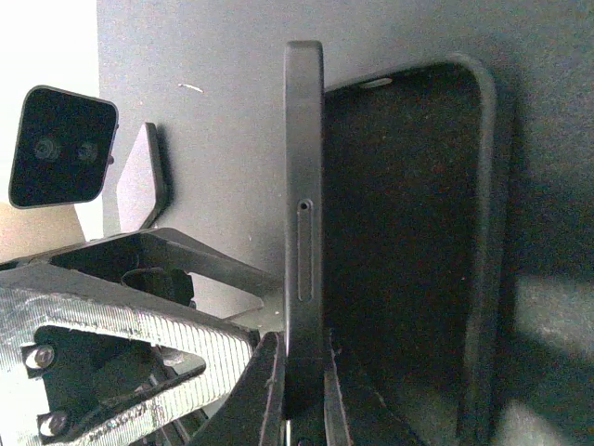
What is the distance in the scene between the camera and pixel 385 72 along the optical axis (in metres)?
0.108

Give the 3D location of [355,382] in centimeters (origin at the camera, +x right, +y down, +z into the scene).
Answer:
(1.1, 2.8, 6.5)

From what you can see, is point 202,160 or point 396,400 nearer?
point 396,400

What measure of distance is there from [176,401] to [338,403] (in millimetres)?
68

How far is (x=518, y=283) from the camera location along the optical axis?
8.6 centimetres

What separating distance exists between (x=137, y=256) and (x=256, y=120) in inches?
3.33

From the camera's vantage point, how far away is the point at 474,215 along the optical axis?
0.307ft

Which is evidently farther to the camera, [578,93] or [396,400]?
[396,400]

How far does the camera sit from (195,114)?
0.230 meters

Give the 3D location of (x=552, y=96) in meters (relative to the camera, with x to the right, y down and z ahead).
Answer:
(0.057, -0.028, 0.078)

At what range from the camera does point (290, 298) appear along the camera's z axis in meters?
0.071

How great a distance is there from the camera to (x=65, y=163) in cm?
13.8

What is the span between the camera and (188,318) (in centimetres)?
10.6

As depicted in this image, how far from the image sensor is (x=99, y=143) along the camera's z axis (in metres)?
0.149

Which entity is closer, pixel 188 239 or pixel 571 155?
pixel 571 155

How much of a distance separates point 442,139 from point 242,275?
95mm

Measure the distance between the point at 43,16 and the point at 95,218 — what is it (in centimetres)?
27.8
